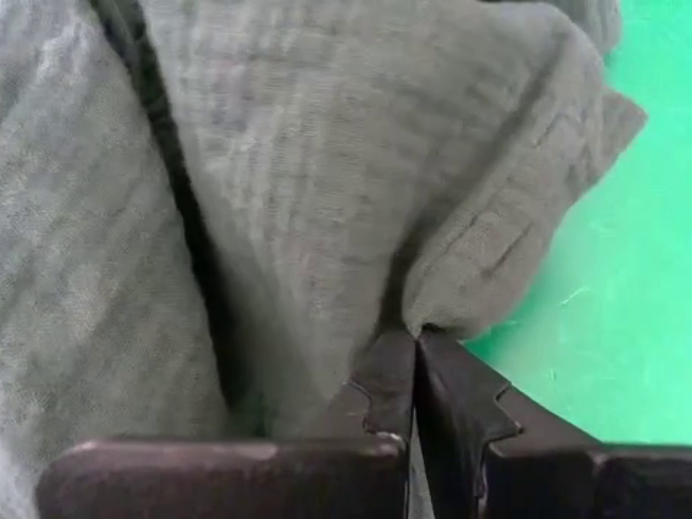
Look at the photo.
1. How much is the distance from the shirt seen at (444,296) to pixel (222,134)? In metres, please. A rough figure will do.
0.06
2. How much is the distance from pixel (105,280) to pixel (408,45)? In metres, please. A rough figure will do.
0.08
3. How much is the distance from pixel (156,260) to pixel (456,463)? In metres, please. A rough figure will do.
0.07
4. How much is the distance from pixel (408,326) to pixel (554,134)? In metres, please. A rough figure will do.
0.06
5. Which is farther from the spot the photo was taken from, pixel (456,463) or the shirt seen at (444,296)?
shirt seen at (444,296)
6. Could you estimate how far pixel (222,134) is from the camera? In metres, please. A rough figure will do.
0.10
7. From where this photo was taken, how far away is pixel (156,260)? In metres, please. A rough figure will do.
0.10
8. What depth does the camera see pixel (105,280) at? In metres, please. A rough figure will do.
0.09
